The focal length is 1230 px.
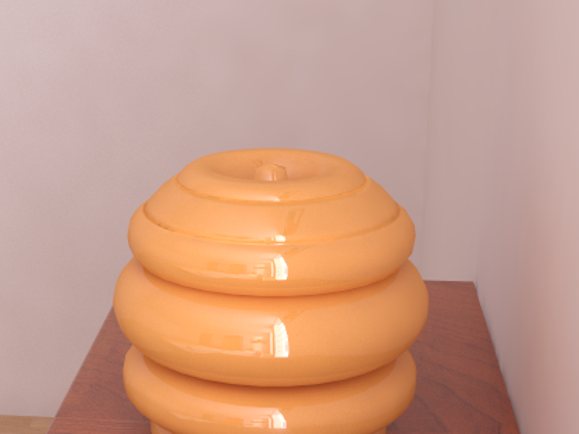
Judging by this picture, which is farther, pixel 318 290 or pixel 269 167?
pixel 269 167

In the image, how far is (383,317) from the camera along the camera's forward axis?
958 millimetres

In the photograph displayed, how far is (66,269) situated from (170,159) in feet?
1.03

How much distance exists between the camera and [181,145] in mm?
2358

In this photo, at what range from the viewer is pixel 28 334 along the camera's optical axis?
2.48 metres

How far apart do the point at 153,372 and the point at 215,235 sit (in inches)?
5.6

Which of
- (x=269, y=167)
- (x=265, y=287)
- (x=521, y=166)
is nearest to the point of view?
(x=265, y=287)

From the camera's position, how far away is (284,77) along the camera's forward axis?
7.60ft

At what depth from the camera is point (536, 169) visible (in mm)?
1064

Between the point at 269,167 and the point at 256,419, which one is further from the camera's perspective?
the point at 269,167

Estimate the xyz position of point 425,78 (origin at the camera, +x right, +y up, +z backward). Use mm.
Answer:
(243, 250, -2310)

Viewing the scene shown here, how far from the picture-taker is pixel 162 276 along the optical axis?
3.17 feet

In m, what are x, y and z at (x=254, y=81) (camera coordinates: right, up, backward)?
(-0.07, 0.25, -2.32)

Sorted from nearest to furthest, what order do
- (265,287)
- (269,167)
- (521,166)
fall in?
(265,287) < (269,167) < (521,166)

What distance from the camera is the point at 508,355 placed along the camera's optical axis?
1181mm

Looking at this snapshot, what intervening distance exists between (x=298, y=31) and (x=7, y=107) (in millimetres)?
573

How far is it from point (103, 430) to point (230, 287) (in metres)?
0.22

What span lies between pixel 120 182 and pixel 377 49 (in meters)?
0.55

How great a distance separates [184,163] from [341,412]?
1.45 metres

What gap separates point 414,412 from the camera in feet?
3.68

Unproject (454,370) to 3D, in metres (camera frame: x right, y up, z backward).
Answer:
(0.16, -0.15, -1.22)

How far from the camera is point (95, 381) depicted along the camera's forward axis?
3.83 feet

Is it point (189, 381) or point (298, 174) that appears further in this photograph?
point (298, 174)
